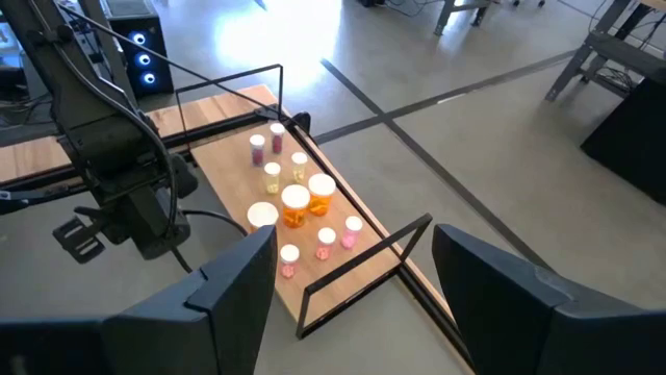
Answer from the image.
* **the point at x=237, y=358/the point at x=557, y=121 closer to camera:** point at x=237, y=358
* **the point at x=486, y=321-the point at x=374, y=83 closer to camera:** point at x=486, y=321
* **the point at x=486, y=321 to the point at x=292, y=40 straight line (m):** 3.1
